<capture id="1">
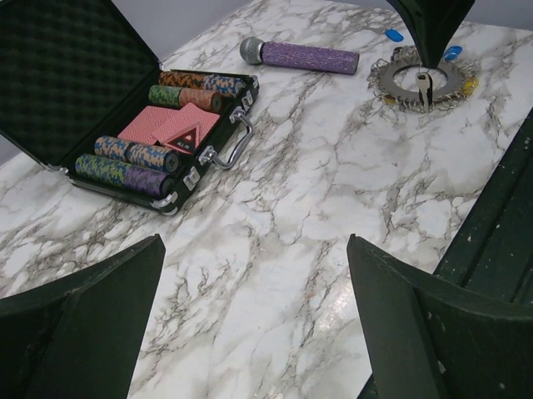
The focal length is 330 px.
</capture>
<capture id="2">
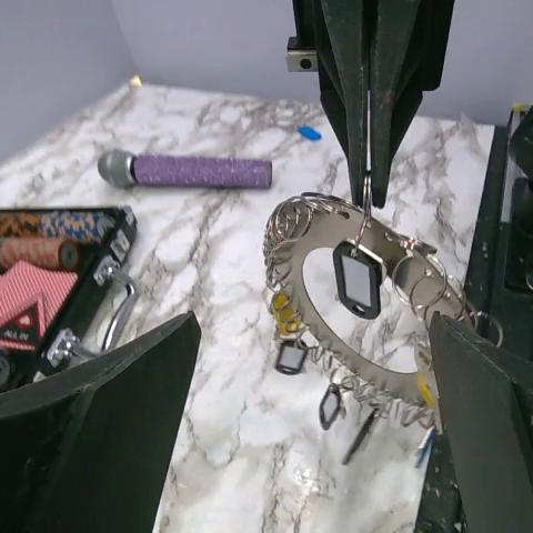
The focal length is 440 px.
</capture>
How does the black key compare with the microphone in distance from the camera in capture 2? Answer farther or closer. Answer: Closer.
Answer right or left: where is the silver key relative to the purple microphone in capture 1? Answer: Right.
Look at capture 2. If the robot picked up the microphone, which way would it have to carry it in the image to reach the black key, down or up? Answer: Down.
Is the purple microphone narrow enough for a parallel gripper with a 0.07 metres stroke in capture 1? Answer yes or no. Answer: Yes.
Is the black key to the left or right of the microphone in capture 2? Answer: Right.
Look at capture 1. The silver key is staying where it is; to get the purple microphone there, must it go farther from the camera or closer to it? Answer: Closer.
